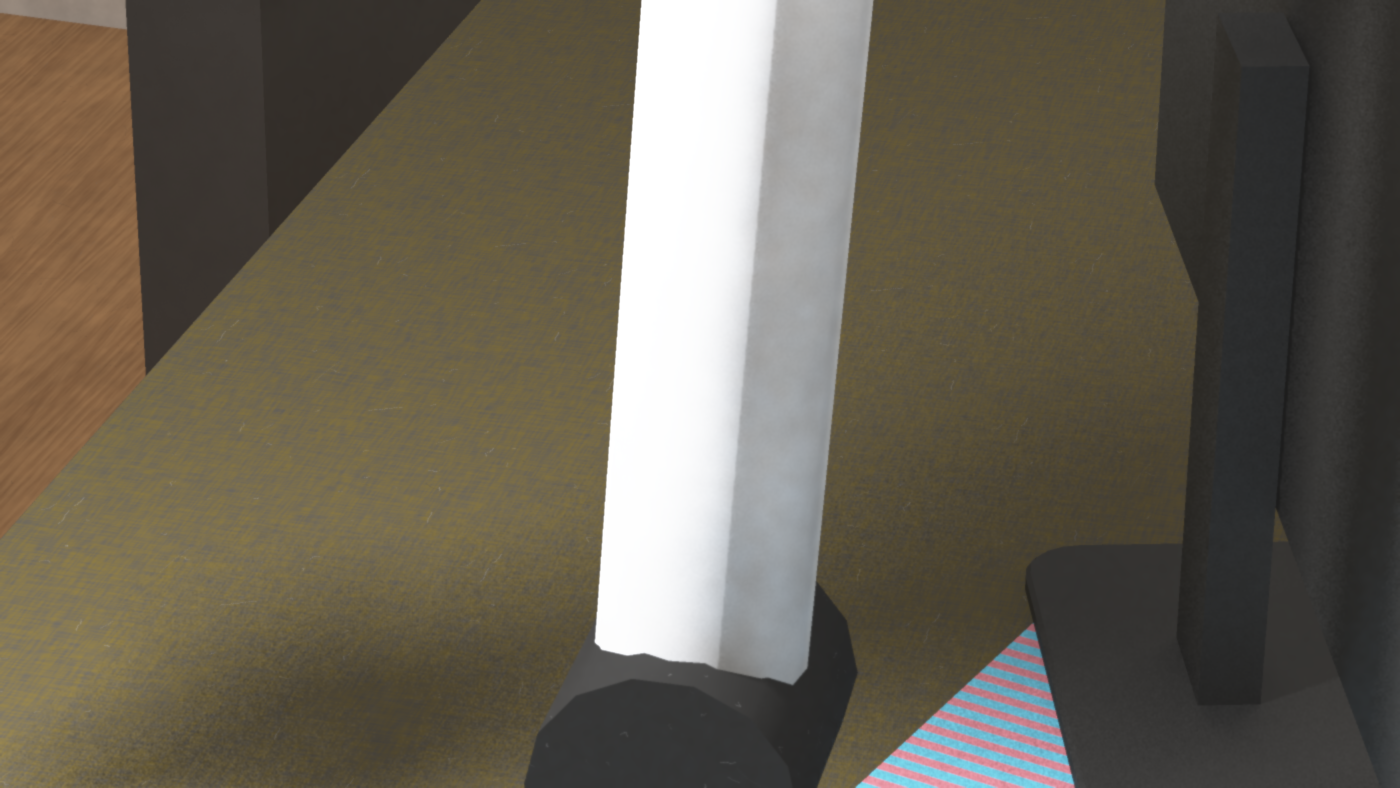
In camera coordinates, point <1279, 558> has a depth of 1.8 m.
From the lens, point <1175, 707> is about 1.7 m away.
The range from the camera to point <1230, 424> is 1.6 m.
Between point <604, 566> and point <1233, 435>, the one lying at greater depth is point <1233, 435>.
